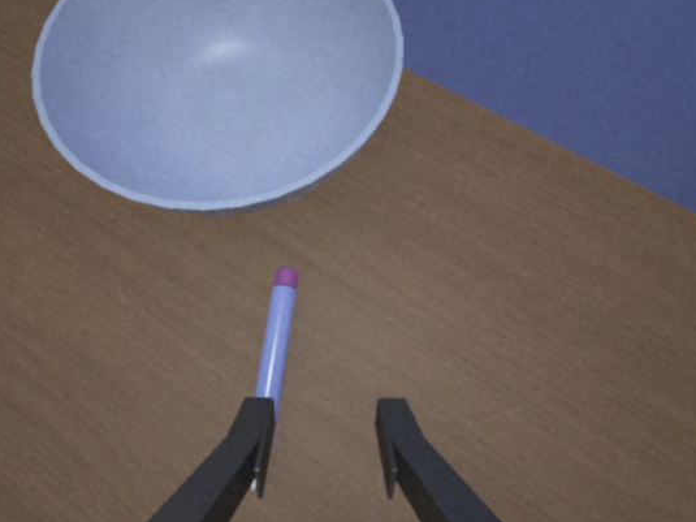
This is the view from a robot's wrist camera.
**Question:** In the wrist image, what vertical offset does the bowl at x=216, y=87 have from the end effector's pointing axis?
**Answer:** 11.0 centimetres up

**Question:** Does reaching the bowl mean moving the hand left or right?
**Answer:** Left

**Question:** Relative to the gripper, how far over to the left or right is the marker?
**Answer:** 2.1 centimetres left

